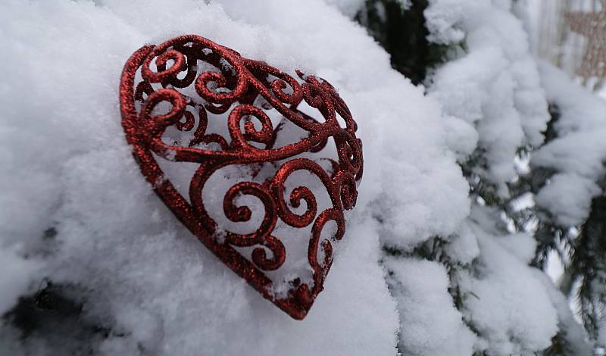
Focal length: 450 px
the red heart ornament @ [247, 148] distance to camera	14.3 centimetres
